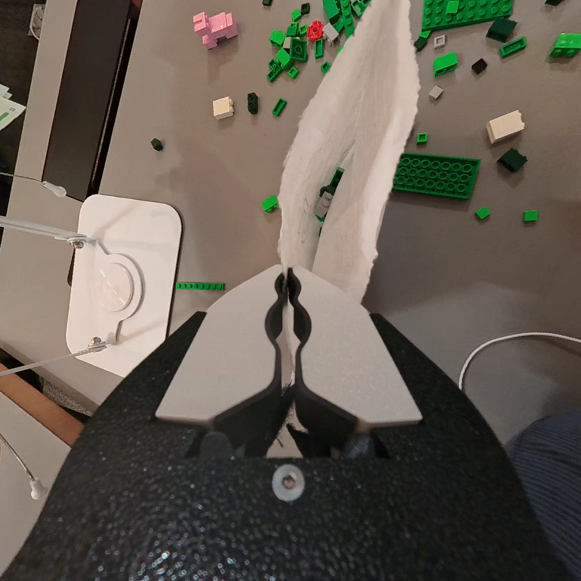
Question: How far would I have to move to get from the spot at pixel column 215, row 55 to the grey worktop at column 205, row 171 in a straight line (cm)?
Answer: around 12.6 cm

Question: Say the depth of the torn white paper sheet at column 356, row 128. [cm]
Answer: around 11.9 cm

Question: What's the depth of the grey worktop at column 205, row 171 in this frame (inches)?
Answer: around 12.4 in

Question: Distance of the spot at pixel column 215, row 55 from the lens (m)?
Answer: around 0.306 m

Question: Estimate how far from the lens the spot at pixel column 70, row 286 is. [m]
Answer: around 0.390 m

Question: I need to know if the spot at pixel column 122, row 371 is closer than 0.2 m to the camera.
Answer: no

